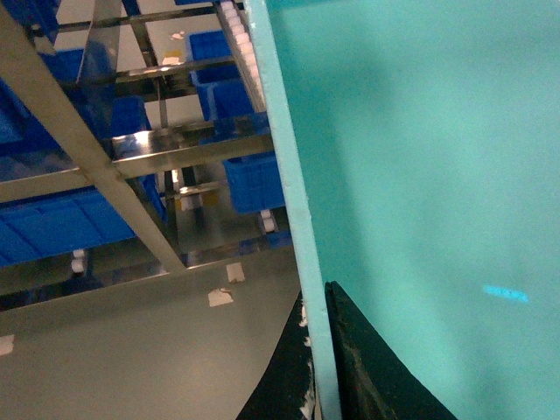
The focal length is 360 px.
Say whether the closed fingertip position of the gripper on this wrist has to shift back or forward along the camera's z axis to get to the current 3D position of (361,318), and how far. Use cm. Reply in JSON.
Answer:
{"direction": "back", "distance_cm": 2.1}

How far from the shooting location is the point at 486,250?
0.17 meters

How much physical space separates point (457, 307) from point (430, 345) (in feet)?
0.07

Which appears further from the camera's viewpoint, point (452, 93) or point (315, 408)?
point (452, 93)

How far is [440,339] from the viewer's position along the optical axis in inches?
6.41

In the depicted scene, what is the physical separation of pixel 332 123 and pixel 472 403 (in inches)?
5.69

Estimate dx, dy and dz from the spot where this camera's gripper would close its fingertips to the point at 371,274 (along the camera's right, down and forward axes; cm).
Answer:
(3.1, 0.4, 6.6)

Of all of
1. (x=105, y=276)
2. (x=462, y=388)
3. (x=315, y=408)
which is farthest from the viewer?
(x=105, y=276)

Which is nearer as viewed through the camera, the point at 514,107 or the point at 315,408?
the point at 315,408

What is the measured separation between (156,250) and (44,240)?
275 millimetres

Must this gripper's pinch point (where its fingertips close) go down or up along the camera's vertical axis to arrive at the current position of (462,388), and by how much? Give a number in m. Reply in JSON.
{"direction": "down", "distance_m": 0.054}

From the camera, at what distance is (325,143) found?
174mm

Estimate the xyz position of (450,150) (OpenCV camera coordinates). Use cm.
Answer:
(8.4, -3.5, 18.1)

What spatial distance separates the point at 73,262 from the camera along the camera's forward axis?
79.5 cm

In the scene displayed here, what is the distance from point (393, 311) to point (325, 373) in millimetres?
100

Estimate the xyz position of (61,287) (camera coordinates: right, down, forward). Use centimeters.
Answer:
(-49.1, 15.1, 76.9)

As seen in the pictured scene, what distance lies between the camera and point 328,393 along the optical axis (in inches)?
2.87

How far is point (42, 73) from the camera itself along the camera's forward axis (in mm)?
296

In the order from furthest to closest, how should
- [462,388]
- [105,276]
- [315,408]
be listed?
[105,276], [462,388], [315,408]

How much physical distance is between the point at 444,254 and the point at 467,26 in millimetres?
118

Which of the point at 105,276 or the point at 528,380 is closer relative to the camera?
the point at 528,380

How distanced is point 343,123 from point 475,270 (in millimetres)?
97

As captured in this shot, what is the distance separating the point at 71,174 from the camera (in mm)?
411

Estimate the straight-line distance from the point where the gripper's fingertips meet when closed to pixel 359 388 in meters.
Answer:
0.03

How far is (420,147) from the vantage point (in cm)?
18.1

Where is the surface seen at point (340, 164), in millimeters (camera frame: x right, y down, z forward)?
(26, -27, 174)

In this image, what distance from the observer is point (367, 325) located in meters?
0.08
